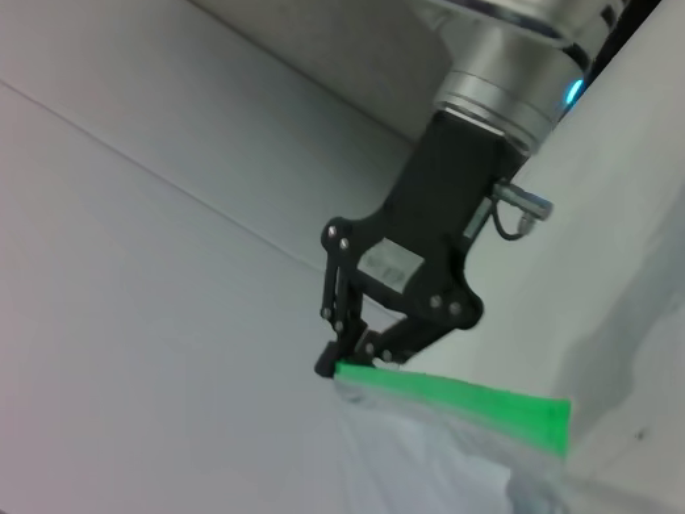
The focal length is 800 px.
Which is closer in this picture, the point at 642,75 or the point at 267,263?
the point at 642,75

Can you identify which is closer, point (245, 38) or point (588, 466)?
point (588, 466)

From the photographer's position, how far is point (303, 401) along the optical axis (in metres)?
0.741

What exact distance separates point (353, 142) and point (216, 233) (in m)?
0.303

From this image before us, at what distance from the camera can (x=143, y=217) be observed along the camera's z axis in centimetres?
77.1

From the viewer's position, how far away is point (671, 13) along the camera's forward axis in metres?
0.631

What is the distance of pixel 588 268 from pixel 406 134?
627mm

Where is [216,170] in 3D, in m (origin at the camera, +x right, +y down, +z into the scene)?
(-0.137, -0.094, 0.867)

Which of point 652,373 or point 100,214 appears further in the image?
point 100,214

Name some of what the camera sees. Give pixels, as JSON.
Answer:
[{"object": "green strip", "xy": [460, 401]}]

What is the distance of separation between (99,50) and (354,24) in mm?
320

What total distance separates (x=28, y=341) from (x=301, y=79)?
1.862 ft

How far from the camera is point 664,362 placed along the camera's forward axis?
1.228 ft

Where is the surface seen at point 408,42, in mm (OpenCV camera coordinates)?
(83, -272, 1017)

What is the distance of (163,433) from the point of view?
64.4 cm

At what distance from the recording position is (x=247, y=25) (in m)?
1.047

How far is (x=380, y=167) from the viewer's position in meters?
1.047

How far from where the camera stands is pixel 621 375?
40.3 cm
